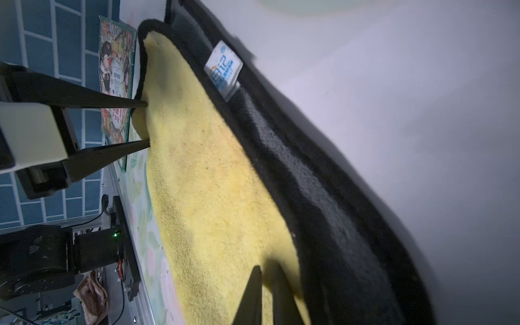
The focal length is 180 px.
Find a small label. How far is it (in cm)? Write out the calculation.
Pixel: (223, 73)
Edge pixels: (212, 82), (238, 56)
Span in pixels = √((238 - 212)² + (82 - 56)²) = 37 px
True span ≈ 2.4 cm
Depth = focal length × true span / span in pixels = 180 × 2.4 / 37 = 11.7 cm
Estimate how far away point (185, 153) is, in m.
0.147
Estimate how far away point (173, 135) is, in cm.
16.2
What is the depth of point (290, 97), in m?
0.087
